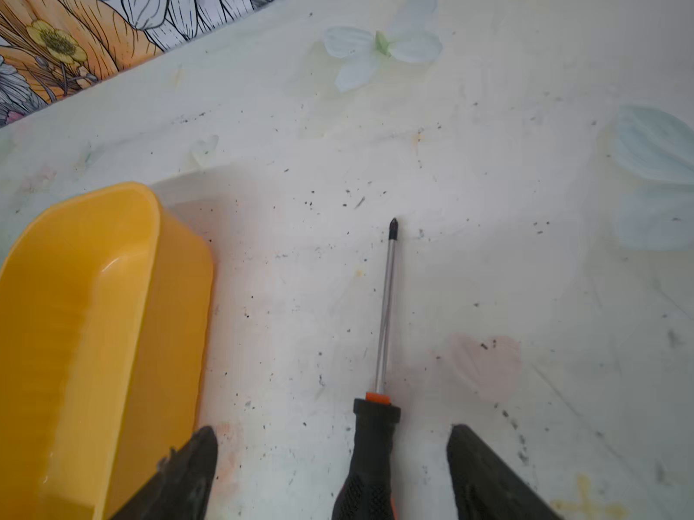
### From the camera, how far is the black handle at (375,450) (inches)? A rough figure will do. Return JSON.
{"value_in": 6}

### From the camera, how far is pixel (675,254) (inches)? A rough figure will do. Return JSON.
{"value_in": 6}

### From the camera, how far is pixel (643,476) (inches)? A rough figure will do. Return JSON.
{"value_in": 5}

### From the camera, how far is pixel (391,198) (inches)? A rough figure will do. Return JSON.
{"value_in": 8}

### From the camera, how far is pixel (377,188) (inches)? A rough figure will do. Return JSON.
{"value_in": 8}

